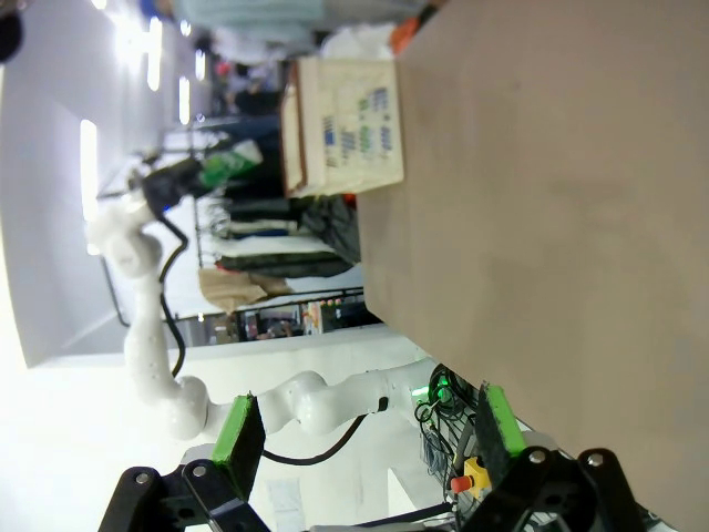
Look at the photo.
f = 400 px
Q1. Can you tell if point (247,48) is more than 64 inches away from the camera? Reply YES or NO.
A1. YES

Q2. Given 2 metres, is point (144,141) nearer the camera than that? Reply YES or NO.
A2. NO

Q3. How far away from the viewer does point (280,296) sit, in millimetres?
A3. 1973

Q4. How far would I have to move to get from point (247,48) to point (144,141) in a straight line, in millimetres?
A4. 1319

